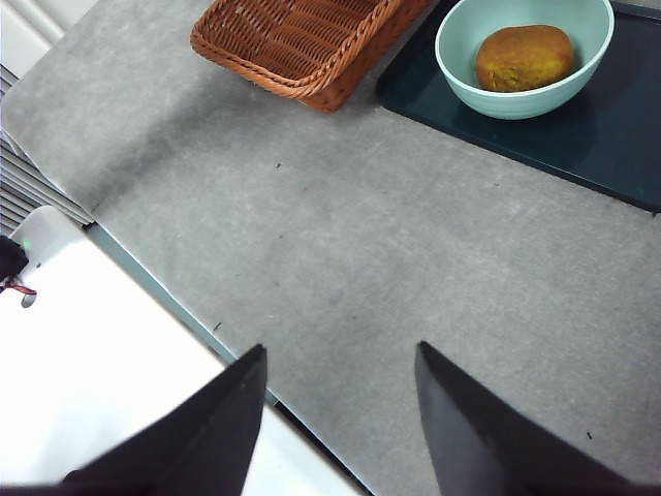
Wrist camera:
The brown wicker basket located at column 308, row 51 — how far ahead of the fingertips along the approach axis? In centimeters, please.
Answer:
41.6 cm
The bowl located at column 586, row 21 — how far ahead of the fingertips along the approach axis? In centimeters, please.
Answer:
27.6 cm
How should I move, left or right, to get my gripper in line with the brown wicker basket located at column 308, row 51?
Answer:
Left
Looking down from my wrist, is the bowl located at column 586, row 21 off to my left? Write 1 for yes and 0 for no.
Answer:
0
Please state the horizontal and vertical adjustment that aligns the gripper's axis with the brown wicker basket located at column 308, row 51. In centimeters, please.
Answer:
3.1 cm left and 8.6 cm up
